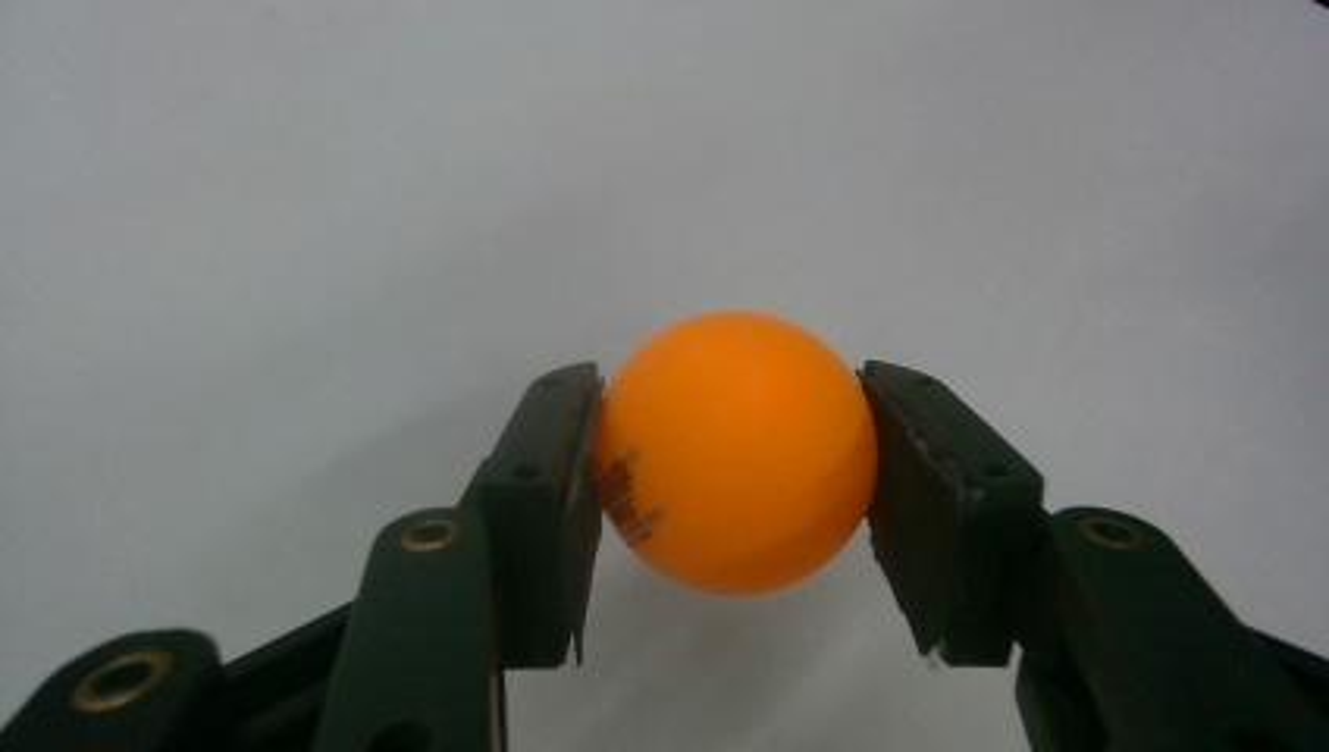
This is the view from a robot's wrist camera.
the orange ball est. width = 33 millimeters
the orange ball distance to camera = 70 millimeters
